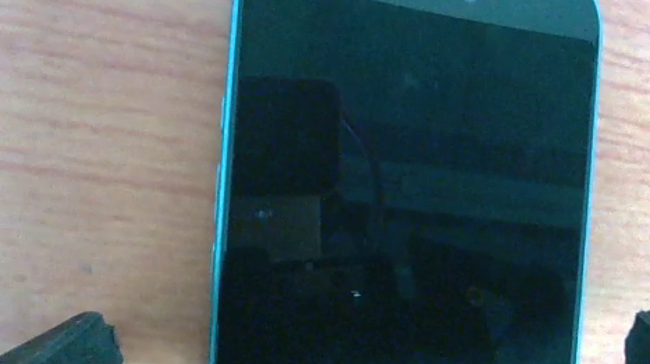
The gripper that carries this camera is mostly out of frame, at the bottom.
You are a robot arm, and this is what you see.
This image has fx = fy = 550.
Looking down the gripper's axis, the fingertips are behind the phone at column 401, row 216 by 1.7 centimetres.
